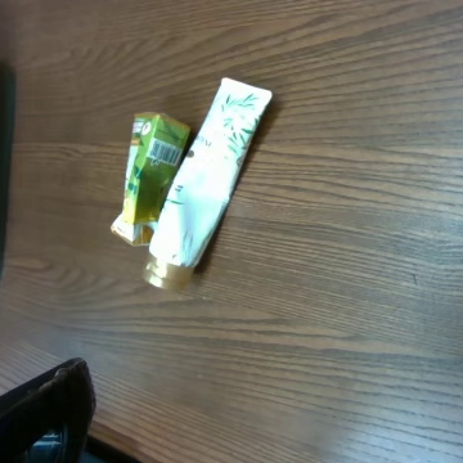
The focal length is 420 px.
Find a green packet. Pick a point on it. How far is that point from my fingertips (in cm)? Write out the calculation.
Where the fingertips would meet: at (290, 382), depth ≈ 9.5 cm
Green packet: at (160, 133), depth ≈ 41.0 cm
Ahead = object depth − fingertip depth = 41.0 − 9.5 = 31.5 cm
Right of the fingertips ≈ -12.9 cm
Down from the fingertips ≈ -13.0 cm
Total distance = √(ahead² + right² + down²) = √(31.5² + (-12.9)² + (-13.0)²) = 36.4 cm
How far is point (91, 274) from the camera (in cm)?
52.4
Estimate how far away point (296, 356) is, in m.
0.391
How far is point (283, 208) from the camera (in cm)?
39.9
